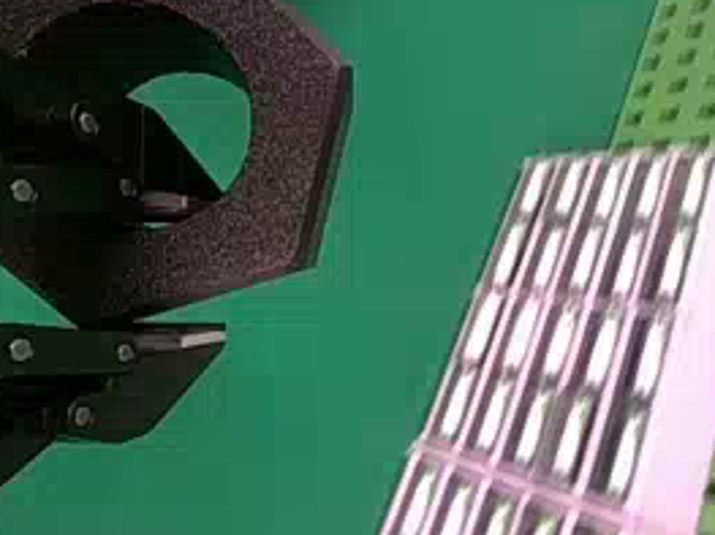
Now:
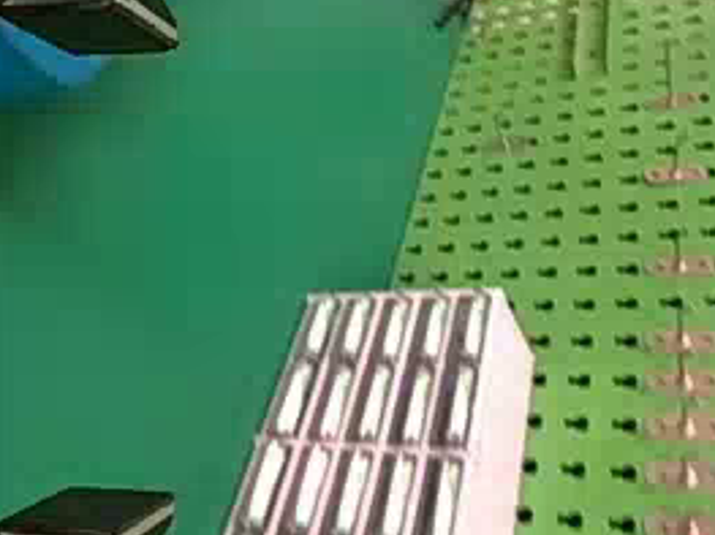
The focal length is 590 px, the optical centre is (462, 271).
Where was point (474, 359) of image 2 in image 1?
[691, 218]
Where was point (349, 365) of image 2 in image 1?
[562, 222]
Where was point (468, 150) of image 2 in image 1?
[703, 6]
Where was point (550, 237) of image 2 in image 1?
out of view
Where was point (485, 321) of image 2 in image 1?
[707, 180]
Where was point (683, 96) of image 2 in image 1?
out of view
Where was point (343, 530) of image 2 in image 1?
[551, 370]
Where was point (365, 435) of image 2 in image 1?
[575, 288]
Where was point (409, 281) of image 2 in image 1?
[627, 147]
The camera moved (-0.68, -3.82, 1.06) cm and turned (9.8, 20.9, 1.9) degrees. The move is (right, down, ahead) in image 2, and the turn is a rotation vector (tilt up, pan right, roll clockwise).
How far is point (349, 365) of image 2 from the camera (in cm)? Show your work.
Same point in image 1: (562, 222)
Lens distortion: small
Corrected for the turn = (562, 222) rotated by (-9.8, -20.9, -1.9) degrees = (344, 325)
Shift in y = 325 - 365 = -40 px
Pixels from centre = 325 - 271 = 54 px
Depth = (focal length * move down - pixels from centre * move ahead) / shift = (590 * (-3.82) - 54 * 1.06) / (-40) = (-2253.8 - 57.24) / (-40) = -2311.04 / (-40) = 57.8 cm
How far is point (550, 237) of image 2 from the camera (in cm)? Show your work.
Same point in image 1: out of view, so can't triangulate
Depth by eye ≈ 78.3 cm
